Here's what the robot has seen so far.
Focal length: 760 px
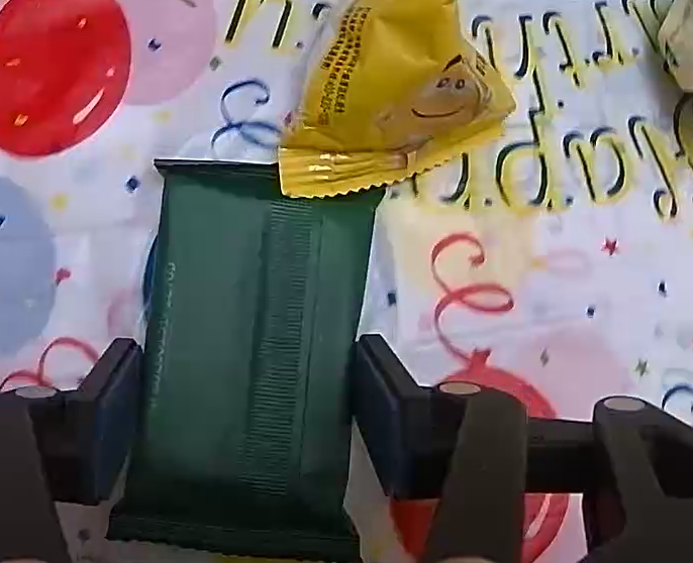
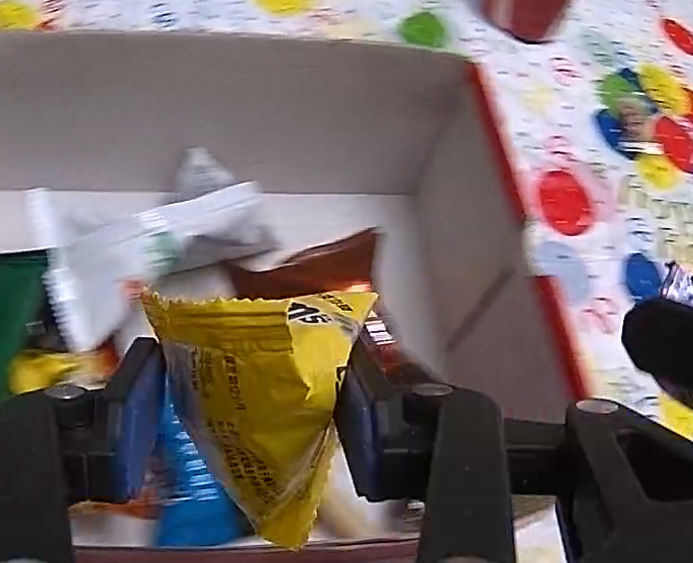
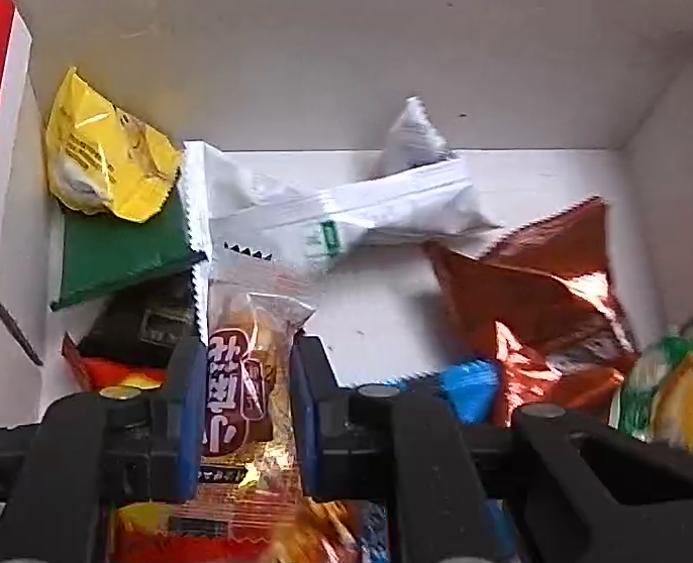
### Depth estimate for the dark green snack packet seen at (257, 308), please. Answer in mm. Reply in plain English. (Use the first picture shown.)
The dark green snack packet seen at (257, 308) appears at a camera distance of 149 mm.

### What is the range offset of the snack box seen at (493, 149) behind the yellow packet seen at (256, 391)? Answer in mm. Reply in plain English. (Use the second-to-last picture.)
Relative to the camera, the snack box seen at (493, 149) is deeper than the yellow packet seen at (256, 391) by 204 mm.

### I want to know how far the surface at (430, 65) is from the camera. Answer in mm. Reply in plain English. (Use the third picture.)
The surface at (430, 65) is at a depth of 288 mm.

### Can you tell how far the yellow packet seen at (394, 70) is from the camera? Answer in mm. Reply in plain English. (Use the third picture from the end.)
Looking through the camera, the yellow packet seen at (394, 70) is about 150 mm away.

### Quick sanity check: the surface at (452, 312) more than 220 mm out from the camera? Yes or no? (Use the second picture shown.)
Yes

